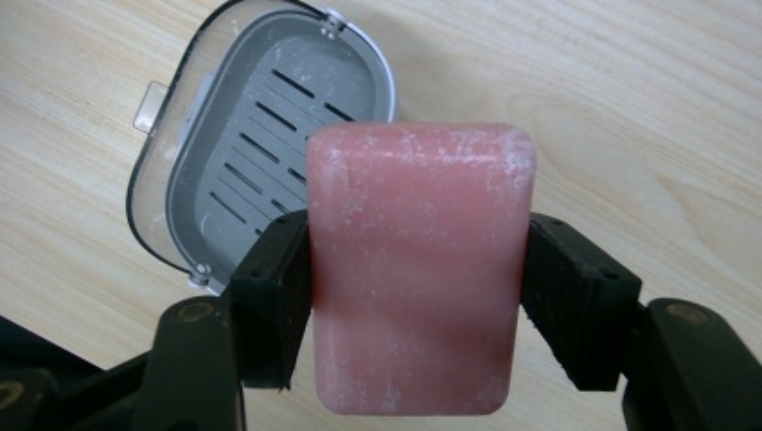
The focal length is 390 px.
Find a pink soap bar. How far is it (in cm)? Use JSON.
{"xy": [419, 187], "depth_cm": 7.9}
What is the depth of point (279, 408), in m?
0.24
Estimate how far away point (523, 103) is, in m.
0.19
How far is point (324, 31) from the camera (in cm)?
16.0
